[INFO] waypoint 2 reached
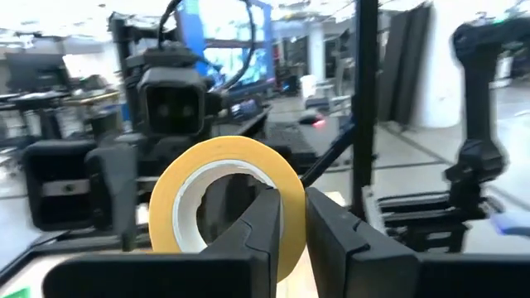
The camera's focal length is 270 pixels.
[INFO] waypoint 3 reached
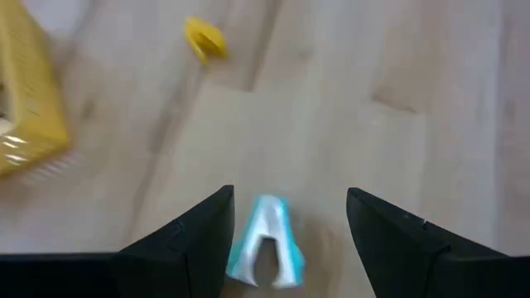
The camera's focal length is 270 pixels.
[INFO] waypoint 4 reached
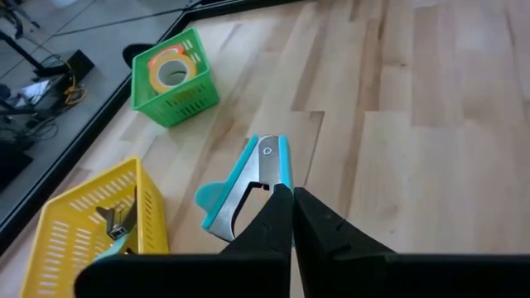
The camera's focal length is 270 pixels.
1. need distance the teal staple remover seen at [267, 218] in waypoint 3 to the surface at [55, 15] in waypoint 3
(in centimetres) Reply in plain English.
Best guess: 30.8 centimeters.
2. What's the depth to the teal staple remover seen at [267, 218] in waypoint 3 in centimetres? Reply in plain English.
19.1 centimeters, roughly.
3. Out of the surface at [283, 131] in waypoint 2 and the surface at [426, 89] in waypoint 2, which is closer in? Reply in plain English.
That's the surface at [283, 131] in waypoint 2.
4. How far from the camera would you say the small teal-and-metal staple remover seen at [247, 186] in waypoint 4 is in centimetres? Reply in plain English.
It's roughly 13.3 centimeters from the lens.
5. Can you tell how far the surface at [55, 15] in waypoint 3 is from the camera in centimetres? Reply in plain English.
It's about 28.0 centimeters away.
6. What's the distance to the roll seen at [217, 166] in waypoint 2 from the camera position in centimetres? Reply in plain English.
11.2 centimeters.
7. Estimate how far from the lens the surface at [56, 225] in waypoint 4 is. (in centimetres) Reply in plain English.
The depth is 28.0 centimeters.
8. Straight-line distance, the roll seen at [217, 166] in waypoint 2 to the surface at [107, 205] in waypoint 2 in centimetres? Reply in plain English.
Best guess: 12.6 centimeters.
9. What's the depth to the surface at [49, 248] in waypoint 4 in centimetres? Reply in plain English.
Roughly 26.2 centimeters.
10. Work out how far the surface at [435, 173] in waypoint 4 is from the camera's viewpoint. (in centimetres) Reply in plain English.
Approximately 26.1 centimeters.
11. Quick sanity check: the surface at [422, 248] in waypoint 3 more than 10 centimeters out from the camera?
no
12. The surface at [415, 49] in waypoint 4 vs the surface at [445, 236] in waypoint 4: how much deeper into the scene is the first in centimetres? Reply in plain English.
Roughly 15.4 centimeters farther from the camera.
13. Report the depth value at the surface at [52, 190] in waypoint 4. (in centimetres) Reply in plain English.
It's 41.2 centimeters away.
